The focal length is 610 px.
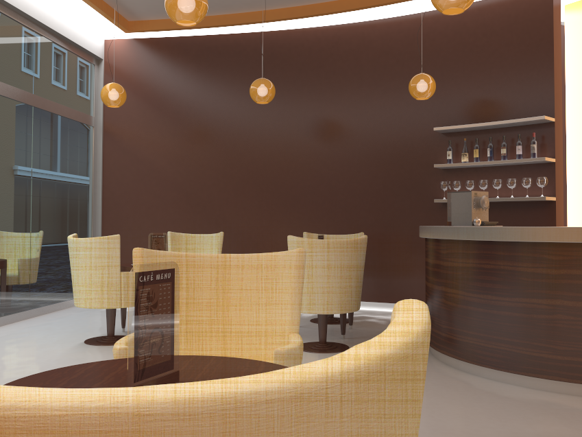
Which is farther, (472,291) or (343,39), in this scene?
(343,39)

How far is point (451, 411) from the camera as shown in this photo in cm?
366

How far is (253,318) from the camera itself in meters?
2.64

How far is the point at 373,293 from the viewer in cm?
792

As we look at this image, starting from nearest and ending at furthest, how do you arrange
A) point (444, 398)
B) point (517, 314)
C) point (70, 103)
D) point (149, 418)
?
point (149, 418) → point (444, 398) → point (517, 314) → point (70, 103)

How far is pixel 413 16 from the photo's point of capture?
25.3 ft

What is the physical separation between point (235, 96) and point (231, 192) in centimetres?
135

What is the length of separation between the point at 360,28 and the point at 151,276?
707 cm

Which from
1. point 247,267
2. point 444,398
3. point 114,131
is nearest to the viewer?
point 247,267

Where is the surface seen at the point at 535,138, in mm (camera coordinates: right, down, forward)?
(2689, -877, 6663)

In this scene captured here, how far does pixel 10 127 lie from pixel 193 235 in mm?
2413

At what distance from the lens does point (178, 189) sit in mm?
8656

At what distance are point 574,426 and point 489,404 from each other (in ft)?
1.74

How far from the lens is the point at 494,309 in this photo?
4325 millimetres

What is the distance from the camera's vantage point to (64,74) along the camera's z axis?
7.91 meters

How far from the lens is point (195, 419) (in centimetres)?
50

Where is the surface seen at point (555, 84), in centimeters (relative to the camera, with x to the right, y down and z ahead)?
(292, -148, 666)

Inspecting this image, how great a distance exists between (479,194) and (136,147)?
5.00m

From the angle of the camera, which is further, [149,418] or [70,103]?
[70,103]

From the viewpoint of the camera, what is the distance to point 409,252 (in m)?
7.71

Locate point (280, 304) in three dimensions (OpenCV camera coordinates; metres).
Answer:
(-0.04, 0.36, 2.55)

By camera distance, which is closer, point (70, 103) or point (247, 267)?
point (247, 267)

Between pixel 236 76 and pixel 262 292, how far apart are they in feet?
20.9
